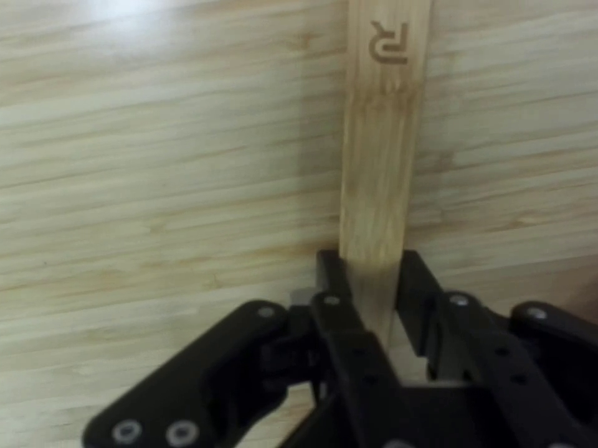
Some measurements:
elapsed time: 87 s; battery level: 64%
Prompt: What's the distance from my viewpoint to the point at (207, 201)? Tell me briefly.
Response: About 16.7 centimeters.

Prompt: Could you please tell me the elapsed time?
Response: The elapsed time is 87 seconds.

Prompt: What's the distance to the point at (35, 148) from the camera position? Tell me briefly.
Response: The camera is 15.7 centimeters from the point at (35, 148).

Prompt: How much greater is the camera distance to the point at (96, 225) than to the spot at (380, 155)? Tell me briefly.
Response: My estimate is 2.5 centimeters.

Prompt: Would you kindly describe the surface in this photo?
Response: It is a light-coloured surface with a streaky, wood-like grain.

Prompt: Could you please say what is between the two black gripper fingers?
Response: A long, flat, light-brown strip that looks like wood is between the gripper fingers.

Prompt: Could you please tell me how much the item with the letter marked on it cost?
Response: I'm sorry, but I can't tell its price from the photo.

